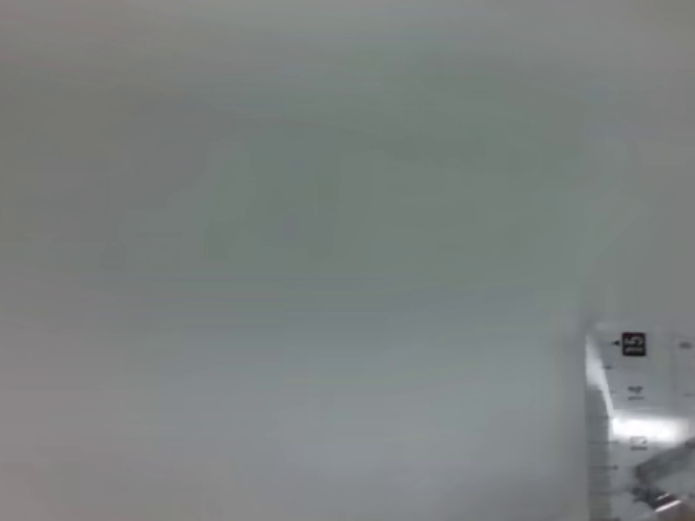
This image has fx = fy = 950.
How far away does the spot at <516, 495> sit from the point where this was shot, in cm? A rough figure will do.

approx. 20 centimetres

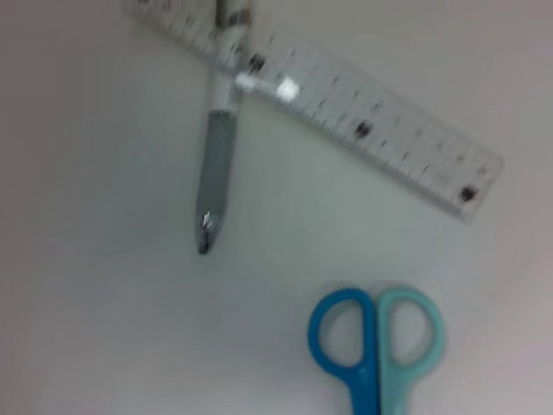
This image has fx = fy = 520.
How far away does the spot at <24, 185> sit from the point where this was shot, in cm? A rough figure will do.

approx. 21 centimetres

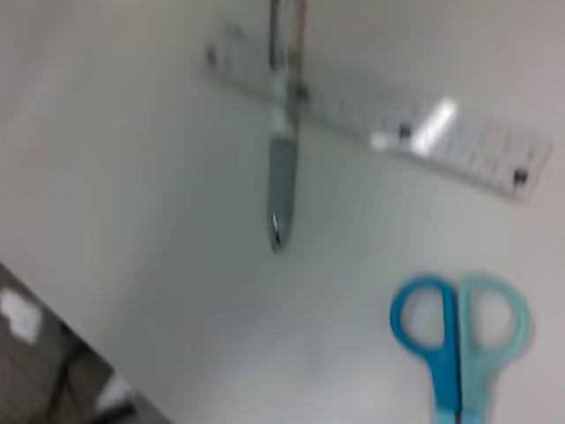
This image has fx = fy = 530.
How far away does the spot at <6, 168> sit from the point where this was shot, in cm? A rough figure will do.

approx. 31 centimetres

